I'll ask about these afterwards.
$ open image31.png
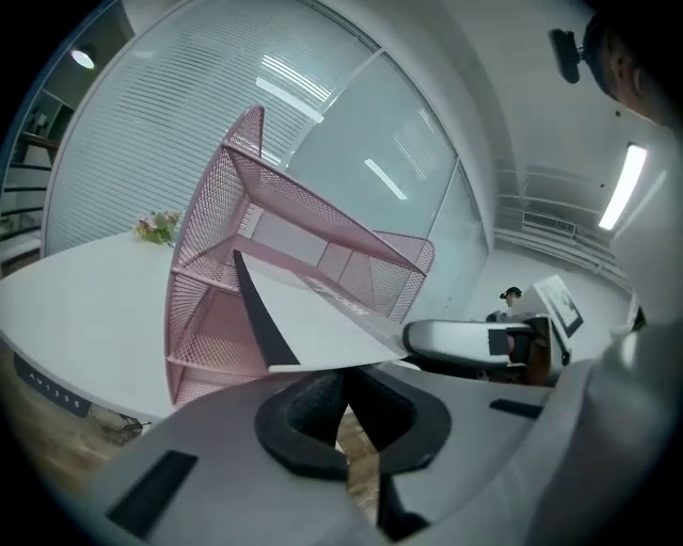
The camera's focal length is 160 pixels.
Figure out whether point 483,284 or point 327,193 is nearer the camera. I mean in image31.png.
point 327,193
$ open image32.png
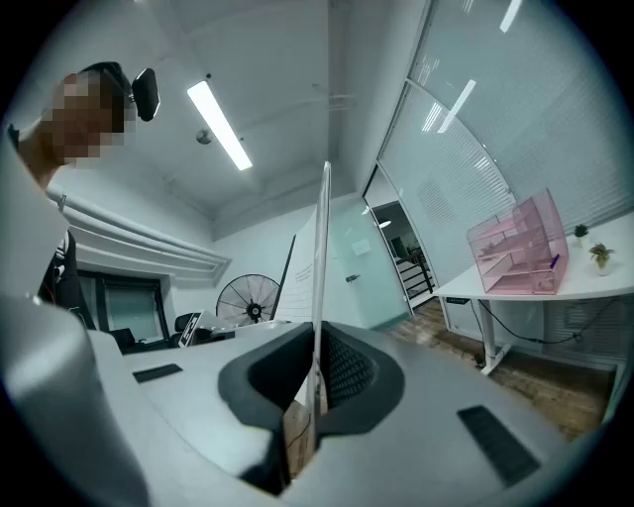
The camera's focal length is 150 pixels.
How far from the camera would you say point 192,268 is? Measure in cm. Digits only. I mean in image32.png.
203.4
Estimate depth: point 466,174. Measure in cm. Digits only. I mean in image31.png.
121.2
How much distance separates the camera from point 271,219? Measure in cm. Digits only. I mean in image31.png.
60.6
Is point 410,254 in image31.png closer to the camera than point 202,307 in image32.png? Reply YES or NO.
YES
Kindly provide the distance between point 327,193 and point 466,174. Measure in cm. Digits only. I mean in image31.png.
152.7
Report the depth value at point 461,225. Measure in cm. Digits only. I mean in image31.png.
144.5
